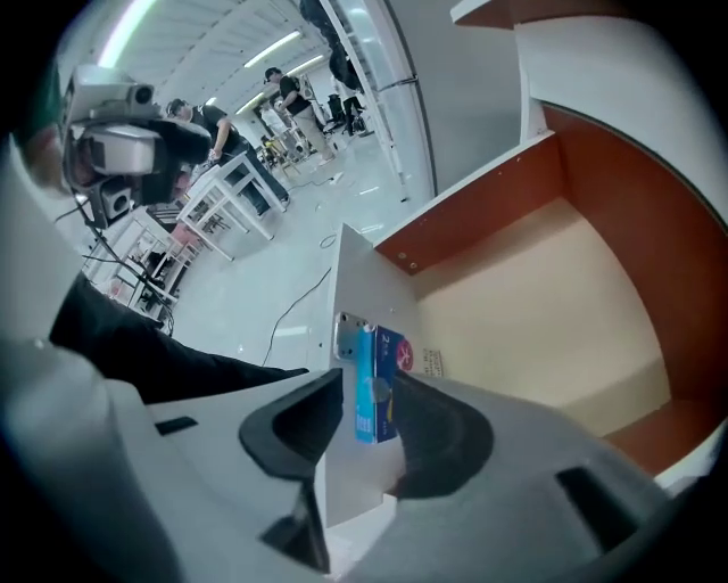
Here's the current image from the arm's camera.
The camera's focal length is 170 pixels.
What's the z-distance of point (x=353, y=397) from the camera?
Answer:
~0.4 feet
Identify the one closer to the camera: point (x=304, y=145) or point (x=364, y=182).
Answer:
point (x=364, y=182)
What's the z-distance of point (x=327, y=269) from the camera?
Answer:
~3.4 feet
